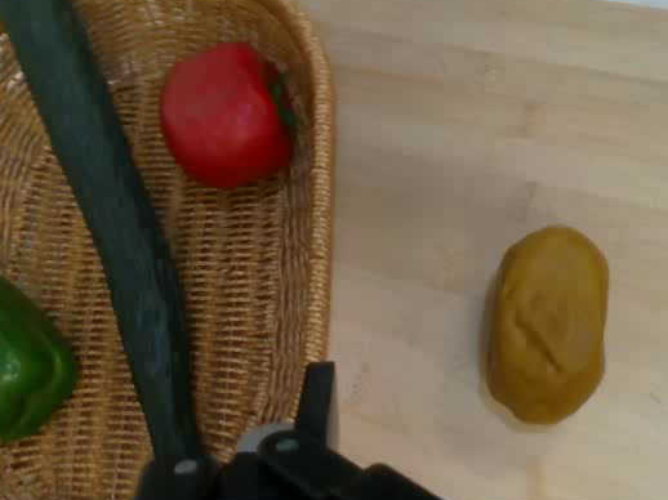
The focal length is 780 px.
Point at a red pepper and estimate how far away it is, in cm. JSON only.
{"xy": [227, 120], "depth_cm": 39.1}
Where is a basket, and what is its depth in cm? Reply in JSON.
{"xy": [47, 494], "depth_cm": 41.4}
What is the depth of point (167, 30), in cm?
48.6
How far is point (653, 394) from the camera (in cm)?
36.5
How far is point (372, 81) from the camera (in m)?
0.463
